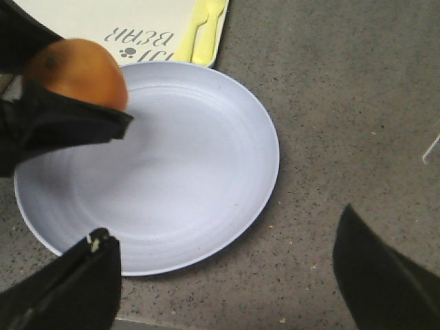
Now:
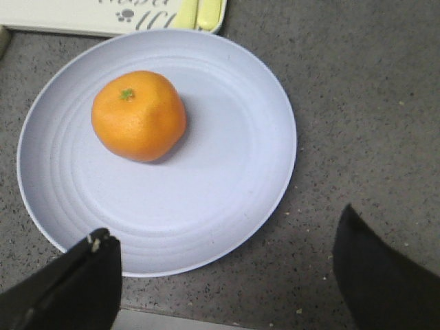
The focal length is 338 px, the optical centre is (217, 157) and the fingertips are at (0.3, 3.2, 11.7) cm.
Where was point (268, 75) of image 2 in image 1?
[255, 104]
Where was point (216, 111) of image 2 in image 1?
[206, 132]
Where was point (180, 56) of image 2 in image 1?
[175, 86]
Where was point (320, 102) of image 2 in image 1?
[300, 130]
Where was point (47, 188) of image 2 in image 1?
[40, 194]
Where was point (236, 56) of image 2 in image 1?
[226, 87]
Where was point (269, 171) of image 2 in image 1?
[253, 185]
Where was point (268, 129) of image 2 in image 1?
[254, 149]
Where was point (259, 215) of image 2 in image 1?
[243, 224]
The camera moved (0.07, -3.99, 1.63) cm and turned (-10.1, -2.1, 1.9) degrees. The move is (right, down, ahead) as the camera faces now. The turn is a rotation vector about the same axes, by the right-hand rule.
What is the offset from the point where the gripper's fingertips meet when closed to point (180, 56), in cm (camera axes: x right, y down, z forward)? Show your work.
In image 1: (175, 86)
Lens distortion: small
With the camera's turn undone = (175, 86) rotated by (10.1, 2.1, -1.9) degrees = (182, 22)
Parallax in y = 22 - 56 = -34 px
Pixels from centre = 22 - 157 = -135 px
Depth = (focal length * move down - pixels from centre * move ahead) / parallax = (338 * (-3.99) - (-135) * 1.63) / (-34) = (-1348.62 - (-220.05)) / (-34) = -1128.57 / (-34) = 33.2 cm
Right of the camera = (x - centre x) * depth / focal length = (180 - 217) * 33.2 / 338 = -3.6 cm
Down from the camera = (y - centre y) * depth / focal length = (56 - 157) * 33.2 / 338 = -9.9 cm
Offset = (right, down, depth) - fingertips = (-3.6, -9.9, 33.2) - (0.3, 3.2, 11.7) = (-3.9, -13.1, 21.5) cm
Between the fingers? no
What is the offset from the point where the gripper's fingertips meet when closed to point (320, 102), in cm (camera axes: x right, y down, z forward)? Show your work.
In image 1: (300, 130)
Lens distortion: small
With the camera's turn undone = (300, 130) rotated by (10.1, 2.1, -1.9) degrees = (314, 65)
Parallax in y = 65 - 102 = -37 px
Pixels from centre = 65 - 157 = -92 px
Depth = (focal length * move down - pixels from centre * move ahead) / parallax = (338 * (-3.99) - (-92) * 1.63) / (-37) = (-1348.62 - (-149.96)) / (-37) = -1198.66 / (-37) = 32.4 cm
Right of the camera ≈ 9.7 cm
Down from the camera ≈ -5.2 cm
Offset = (right, down, depth) - fingertips = (9.7, -5.2, 32.4) - (0.3, 3.2, 11.7) = (9.4, -8.4, 20.7) cm
Between the fingers? no
